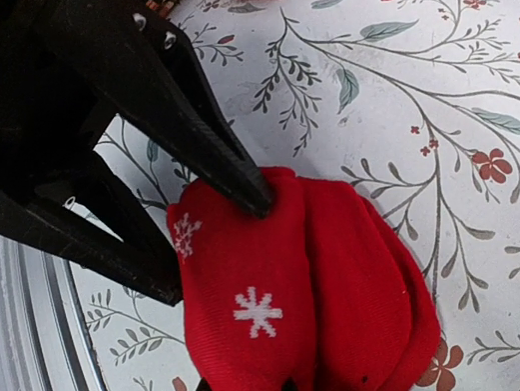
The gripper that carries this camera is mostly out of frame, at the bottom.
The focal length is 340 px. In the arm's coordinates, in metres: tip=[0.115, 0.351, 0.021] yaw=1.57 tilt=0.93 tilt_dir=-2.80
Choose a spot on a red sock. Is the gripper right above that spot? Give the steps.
Red sock: pixel (245, 262)
Going straight down, the gripper lands at: (247, 389)
Offset right in the image: about 0.010 m
Offset up in the image: about 0.034 m
Image right, in the arm's axes = (cos(yaw), sin(yaw)) = (cos(1.57), sin(1.57)) = (0.001, 1.000)
Image up, in the arm's axes = (-sin(yaw), cos(yaw)) = (-1.000, 0.001)
Move = offset right * image right + offset up * image up = 0.010 * (0.001, 1.000) + 0.034 * (-1.000, 0.001) = (-0.034, 0.010) m
New position = tip + move = (0.115, 0.351) + (-0.034, 0.010) = (0.081, 0.361) m
Distance to move = sqrt((-0.034)^2 + 0.010^2) = 0.035 m
Lined up (within 0.02 m)? 0.035 >= 0.02, so no
